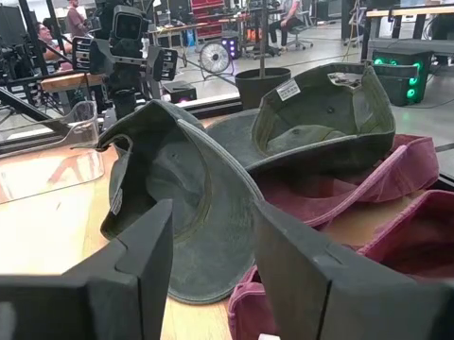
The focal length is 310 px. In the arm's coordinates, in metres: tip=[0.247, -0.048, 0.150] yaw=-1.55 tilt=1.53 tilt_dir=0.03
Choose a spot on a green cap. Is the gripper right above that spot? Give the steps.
Green cap: at (174, 189)
Going straight down, the gripper lands: below the picture
Offset right in the picture ~ -0.036 m
Offset up in the picture ~ 0.261 m
Picture right, in the arm's axes = (cos(yaw), sin(yaw)) = (cos(-1.55), sin(-1.55)) = (0.021, -1.000)
Picture up, in the arm's axes = (-sin(yaw), cos(yaw)) = (1.000, 0.021)
Move = offset right * picture right + offset up * picture up = -0.036 * (0.021, -1.000) + 0.261 * (1.000, 0.021) = (0.260, 0.041) m
Target = tip + move = (0.247, -0.048) + (0.260, 0.041) = (0.507, -0.007) m
Distance to move = sqrt(0.260**2 + 0.041**2) = 0.263 m
Lined up (within 0.02 m)? 0.263 >= 0.02, so no
